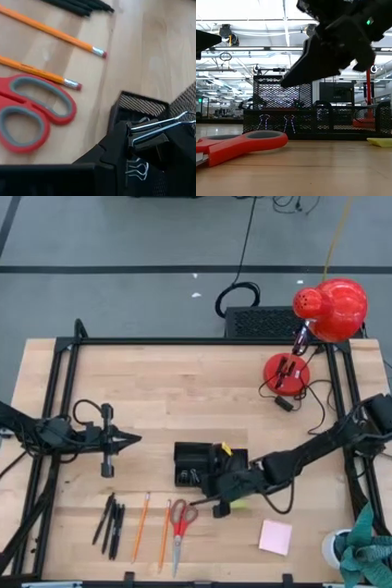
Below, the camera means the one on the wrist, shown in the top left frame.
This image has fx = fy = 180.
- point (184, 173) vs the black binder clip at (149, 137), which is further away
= black binder clip at (149, 137)
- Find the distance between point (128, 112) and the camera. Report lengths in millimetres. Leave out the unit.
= 187
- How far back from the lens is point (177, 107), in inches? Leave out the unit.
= 6.2
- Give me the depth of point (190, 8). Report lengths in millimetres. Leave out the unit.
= 370
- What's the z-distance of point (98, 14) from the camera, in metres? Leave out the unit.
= 0.281
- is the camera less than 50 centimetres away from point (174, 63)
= yes
